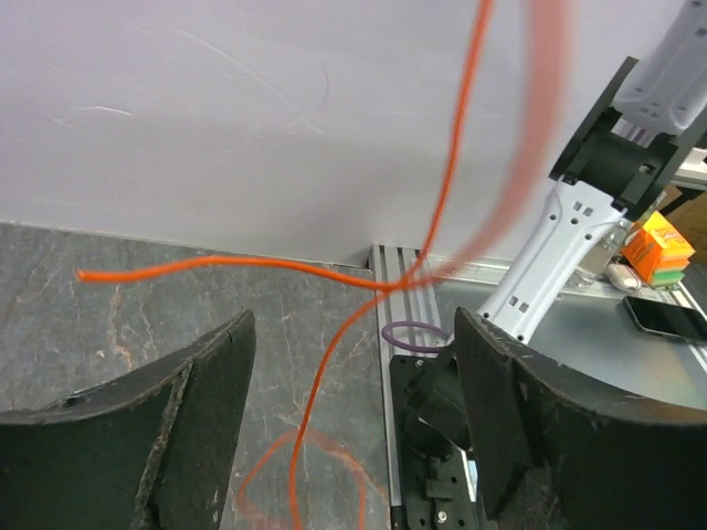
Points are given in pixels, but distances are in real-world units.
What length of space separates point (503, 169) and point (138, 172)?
502mm

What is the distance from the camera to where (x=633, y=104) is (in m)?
0.36

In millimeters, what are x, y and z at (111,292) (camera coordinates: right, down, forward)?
(-309, 32, 532)

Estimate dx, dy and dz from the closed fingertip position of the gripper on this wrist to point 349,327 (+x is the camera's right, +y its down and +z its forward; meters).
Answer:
(-0.012, 0.061, 0.422)

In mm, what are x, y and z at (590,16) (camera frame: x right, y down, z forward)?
(261, -284, 486)

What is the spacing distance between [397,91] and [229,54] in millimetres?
199

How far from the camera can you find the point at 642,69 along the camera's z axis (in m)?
0.34

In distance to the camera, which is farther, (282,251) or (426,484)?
(282,251)

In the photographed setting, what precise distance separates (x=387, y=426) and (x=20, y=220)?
56.4 centimetres

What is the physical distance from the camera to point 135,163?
0.57m

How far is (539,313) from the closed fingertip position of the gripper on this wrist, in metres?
0.28

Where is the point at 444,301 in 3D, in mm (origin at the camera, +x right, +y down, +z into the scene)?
(125, 53, 642)

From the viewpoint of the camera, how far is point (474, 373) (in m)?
0.13

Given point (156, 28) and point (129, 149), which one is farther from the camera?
point (129, 149)

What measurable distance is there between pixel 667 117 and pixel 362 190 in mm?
367

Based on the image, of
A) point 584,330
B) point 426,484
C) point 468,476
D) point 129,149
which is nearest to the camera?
point 426,484

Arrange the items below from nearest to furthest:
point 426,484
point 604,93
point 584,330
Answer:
point 604,93 < point 426,484 < point 584,330

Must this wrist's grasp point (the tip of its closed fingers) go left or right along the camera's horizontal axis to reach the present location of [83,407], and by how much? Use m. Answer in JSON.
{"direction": "left", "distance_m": 0.043}

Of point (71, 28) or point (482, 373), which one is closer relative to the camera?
point (482, 373)

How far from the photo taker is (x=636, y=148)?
0.38 metres

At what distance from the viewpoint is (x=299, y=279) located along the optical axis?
0.61m

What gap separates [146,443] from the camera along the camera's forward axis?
7.4 cm

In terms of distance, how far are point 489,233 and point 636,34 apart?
1.026 feet

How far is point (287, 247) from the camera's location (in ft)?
2.23

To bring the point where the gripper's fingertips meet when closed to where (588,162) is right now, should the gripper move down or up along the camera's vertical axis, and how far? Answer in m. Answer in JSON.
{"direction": "up", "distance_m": 0.113}

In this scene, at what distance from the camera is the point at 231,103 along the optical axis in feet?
1.72

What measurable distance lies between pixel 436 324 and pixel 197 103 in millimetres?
420
